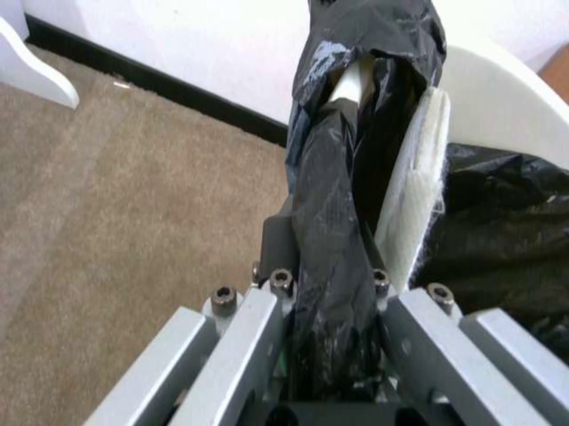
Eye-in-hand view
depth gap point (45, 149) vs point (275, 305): 0.449 meters.
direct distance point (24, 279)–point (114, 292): 0.121 meters.
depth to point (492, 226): 0.190 meters.
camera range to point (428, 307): 0.083 meters.
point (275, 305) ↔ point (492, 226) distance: 0.175 meters.
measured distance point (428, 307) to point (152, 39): 0.704 meters.
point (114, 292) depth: 0.474 meters.
